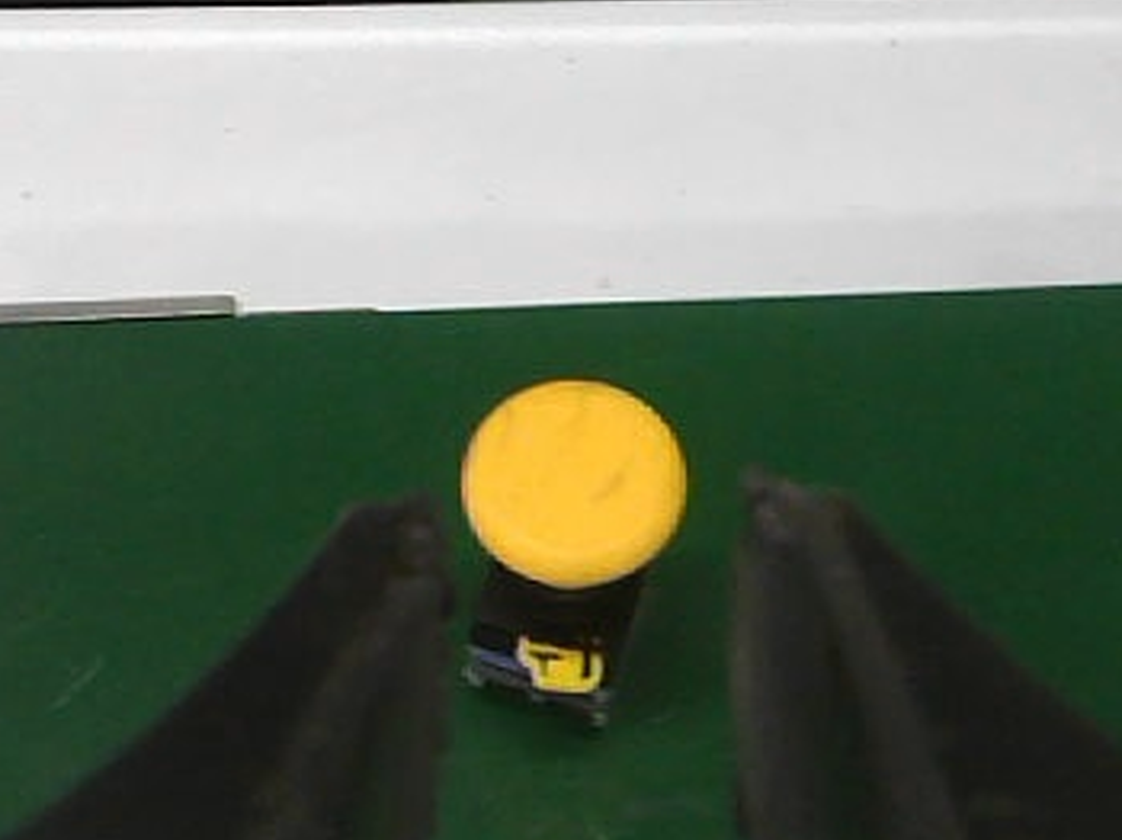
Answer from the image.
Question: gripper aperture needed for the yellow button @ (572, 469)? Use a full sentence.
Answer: The breadth of the yellow button @ (572, 469) is about 0.039 m.

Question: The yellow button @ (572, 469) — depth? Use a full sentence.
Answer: In this image, the depth of the yellow button @ (572, 469) is roughly 0.282 m.

